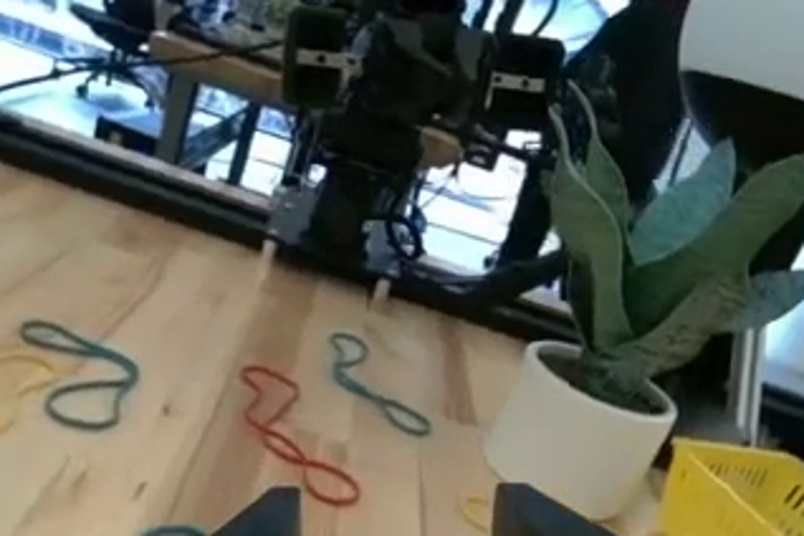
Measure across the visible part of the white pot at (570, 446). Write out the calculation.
Real size: about 9.0 cm
Edge pixels: (510, 398), (648, 467)
Apparent size = sqrt((648 - 510)^2 + (467 - 398)^2) = 154 px
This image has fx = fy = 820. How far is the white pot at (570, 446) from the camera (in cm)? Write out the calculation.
Distance from the camera = focal length * real size / apparent size = 820 * 9.0 / 154 = 47.9 cm
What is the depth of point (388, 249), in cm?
77.0
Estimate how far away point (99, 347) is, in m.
0.485
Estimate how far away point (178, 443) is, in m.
0.422
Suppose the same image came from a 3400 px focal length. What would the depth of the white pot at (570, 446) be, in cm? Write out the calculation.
Distance from the camera = focal length * real size / apparent size = 3400 * 9.0 / 154 = 198.7 cm
